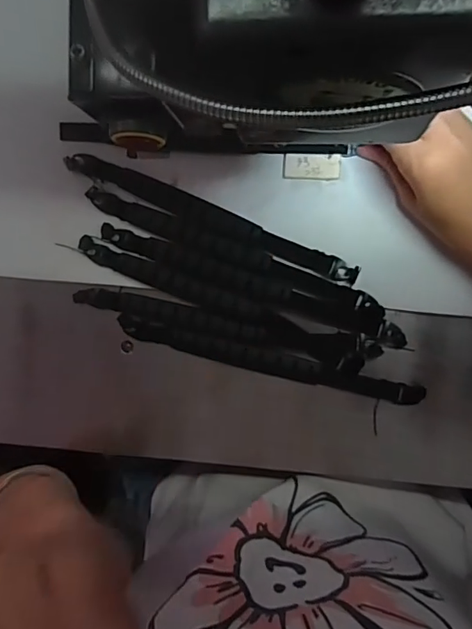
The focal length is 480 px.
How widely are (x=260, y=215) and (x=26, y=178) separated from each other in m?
0.187

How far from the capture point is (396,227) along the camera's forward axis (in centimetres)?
34.0

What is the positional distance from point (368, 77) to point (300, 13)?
0.032 m

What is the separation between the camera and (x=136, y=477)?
1.814 feet

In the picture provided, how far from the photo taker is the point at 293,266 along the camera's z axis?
349 millimetres

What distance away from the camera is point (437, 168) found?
0.283 metres

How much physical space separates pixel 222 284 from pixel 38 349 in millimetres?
167

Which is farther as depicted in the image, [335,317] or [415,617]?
[335,317]

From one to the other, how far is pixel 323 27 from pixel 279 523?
0.314 m

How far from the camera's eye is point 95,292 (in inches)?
14.90

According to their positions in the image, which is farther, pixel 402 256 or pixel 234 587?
pixel 402 256

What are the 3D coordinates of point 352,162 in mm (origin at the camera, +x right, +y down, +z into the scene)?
(83, -109, 344)

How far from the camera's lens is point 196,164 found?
362 mm

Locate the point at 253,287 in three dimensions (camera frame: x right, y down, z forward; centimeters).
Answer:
(1.3, -2.0, 35.1)

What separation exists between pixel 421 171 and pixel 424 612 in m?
0.254

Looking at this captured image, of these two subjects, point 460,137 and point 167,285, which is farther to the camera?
point 167,285

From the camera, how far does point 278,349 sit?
0.355 meters

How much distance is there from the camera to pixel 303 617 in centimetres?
25.4

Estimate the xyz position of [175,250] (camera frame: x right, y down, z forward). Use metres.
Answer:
(-0.045, -0.048, 0.361)

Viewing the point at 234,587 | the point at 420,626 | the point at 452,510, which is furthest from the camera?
the point at 452,510

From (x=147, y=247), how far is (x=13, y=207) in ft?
0.373

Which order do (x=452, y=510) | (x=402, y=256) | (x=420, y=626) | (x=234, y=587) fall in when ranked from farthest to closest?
1. (x=452, y=510)
2. (x=402, y=256)
3. (x=234, y=587)
4. (x=420, y=626)

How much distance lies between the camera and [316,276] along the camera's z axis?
348 millimetres
